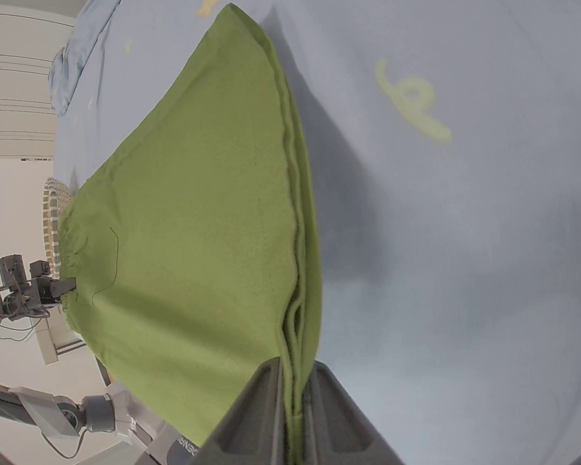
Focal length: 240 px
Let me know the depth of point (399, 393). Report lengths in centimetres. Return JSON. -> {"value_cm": 10.5}
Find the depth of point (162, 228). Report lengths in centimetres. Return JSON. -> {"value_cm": 20.1}
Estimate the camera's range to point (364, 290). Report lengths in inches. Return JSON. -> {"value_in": 4.5}
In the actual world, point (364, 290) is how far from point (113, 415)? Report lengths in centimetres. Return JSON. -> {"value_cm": 58.7}
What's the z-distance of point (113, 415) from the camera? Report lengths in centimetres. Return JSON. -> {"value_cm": 34.1}
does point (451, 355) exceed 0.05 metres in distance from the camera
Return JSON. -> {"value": true}
